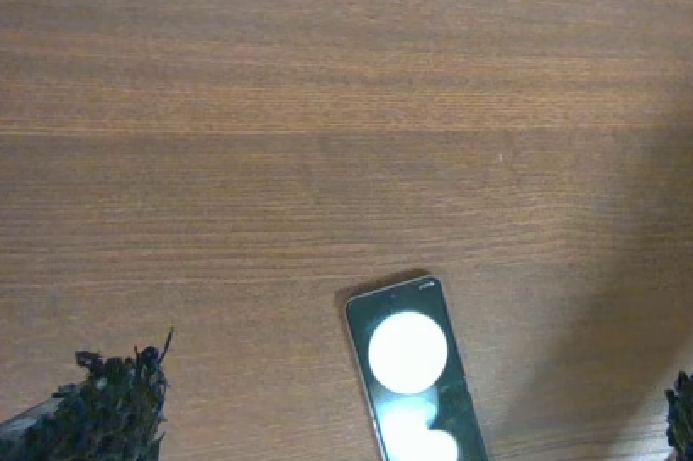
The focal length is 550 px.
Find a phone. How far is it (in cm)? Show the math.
Position in the image: (399, 316)
Endpoints: (371, 411), (466, 385)
Size in pixels = sqrt((466 - 371)^2 + (411 - 385)^2) = 98 px
Physical size: about 7.0 cm
Depth = focal length * physical size / size in pixels = 550 * 7.0 / 98 = 39.3 cm
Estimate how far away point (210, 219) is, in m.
0.373
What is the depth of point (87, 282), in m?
0.350
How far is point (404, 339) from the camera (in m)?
0.390
